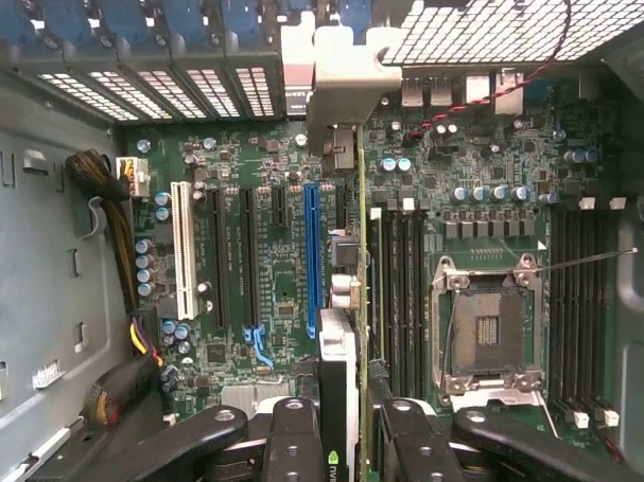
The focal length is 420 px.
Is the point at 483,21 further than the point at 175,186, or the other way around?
the point at 175,186

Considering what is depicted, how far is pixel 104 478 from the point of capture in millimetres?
76

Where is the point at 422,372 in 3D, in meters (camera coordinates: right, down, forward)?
(0.068, 0.088, 0.279)

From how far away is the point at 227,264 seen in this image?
27.1 centimetres

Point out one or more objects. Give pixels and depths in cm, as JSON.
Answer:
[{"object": "gpu", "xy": [340, 382], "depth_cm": 12.7}]

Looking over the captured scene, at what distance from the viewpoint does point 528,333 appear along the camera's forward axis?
11.23 inches

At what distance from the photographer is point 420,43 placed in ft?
0.685

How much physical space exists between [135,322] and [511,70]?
0.267 m

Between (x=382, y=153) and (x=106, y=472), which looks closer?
(x=106, y=472)

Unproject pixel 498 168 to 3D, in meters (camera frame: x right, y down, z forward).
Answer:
(0.116, -0.047, 0.276)

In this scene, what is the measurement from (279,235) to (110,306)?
0.365 ft

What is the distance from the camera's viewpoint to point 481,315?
281 mm

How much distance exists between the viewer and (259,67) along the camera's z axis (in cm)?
17.4

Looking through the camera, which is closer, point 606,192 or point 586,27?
point 586,27

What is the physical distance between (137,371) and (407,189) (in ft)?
0.633

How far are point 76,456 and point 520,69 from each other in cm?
30.3

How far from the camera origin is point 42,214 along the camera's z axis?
0.610 feet

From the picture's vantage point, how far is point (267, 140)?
0.270 m
